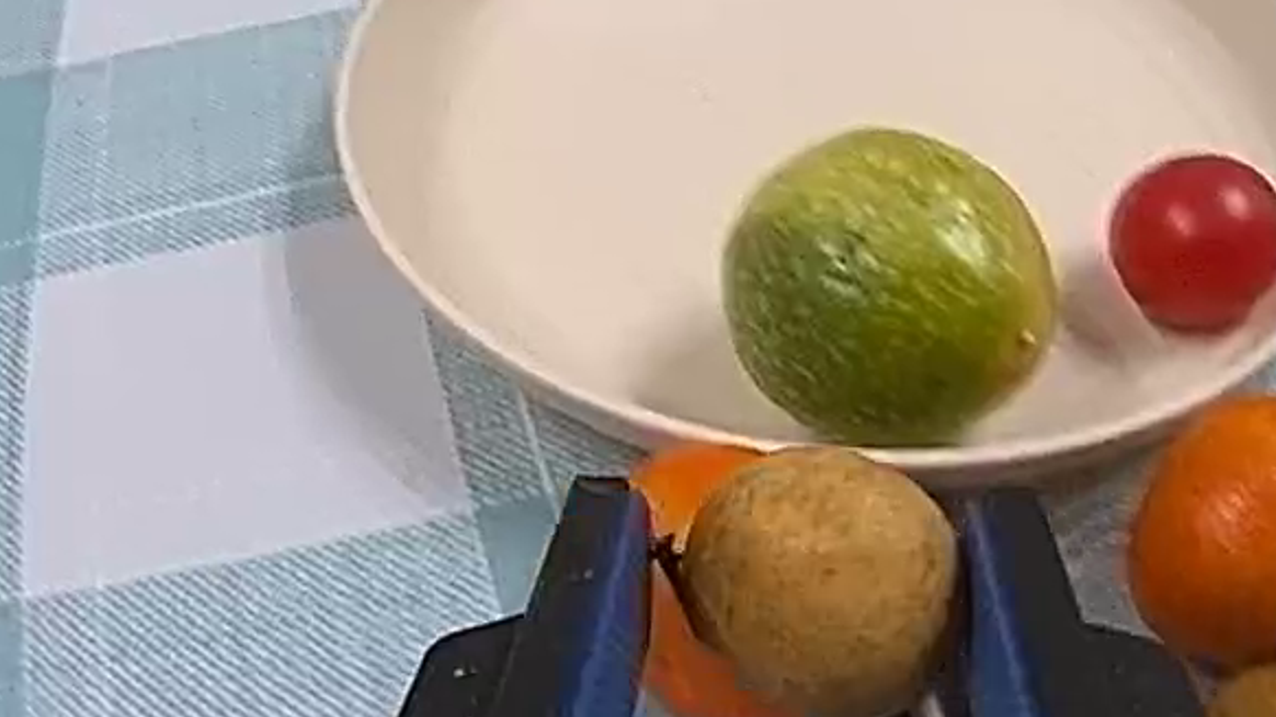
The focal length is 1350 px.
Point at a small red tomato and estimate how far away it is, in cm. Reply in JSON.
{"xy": [1198, 240], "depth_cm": 22.3}
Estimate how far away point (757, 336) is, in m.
0.20
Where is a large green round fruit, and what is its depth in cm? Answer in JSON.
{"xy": [891, 290], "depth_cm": 18.5}
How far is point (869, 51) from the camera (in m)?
0.30
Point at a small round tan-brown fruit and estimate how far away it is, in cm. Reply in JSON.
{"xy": [821, 579], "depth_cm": 11.2}
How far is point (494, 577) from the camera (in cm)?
19.7
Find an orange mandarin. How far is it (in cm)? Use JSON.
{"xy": [1252, 520], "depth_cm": 16.7}
